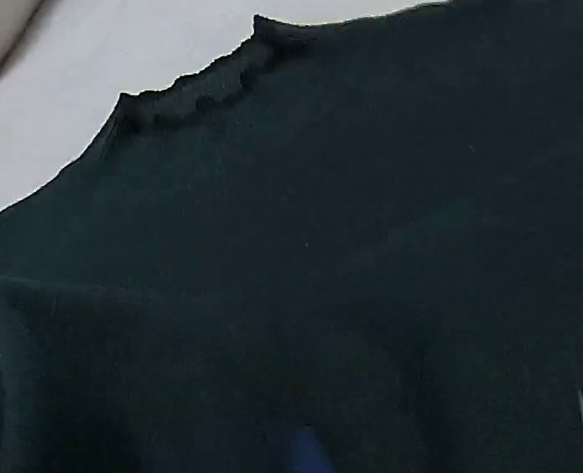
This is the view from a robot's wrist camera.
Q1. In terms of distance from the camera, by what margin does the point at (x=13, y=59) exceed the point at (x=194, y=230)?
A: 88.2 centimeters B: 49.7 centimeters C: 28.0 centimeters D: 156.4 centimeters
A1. C

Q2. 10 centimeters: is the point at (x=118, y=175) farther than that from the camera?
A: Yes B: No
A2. A

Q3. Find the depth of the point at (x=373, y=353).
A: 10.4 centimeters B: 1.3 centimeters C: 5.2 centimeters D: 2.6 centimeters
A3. A

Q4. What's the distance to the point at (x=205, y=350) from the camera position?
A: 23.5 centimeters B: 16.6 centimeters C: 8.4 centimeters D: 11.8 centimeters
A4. D

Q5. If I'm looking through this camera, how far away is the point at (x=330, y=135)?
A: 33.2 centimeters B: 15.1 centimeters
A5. B

